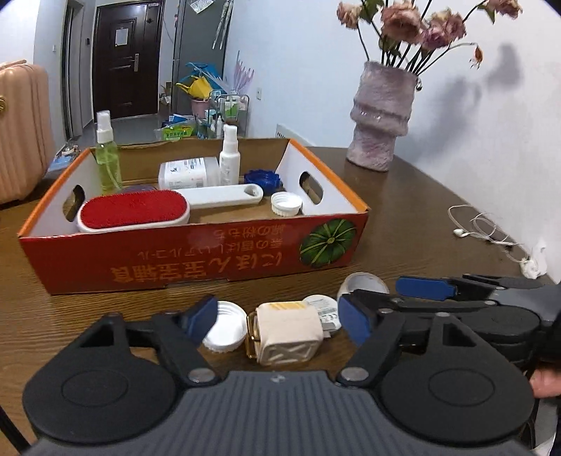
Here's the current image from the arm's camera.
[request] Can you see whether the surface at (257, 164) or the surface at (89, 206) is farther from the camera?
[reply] surface at (257, 164)
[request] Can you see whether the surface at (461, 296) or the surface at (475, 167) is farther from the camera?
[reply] surface at (475, 167)
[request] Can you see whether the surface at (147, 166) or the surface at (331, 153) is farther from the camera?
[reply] surface at (331, 153)
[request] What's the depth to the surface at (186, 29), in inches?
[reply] 78.9
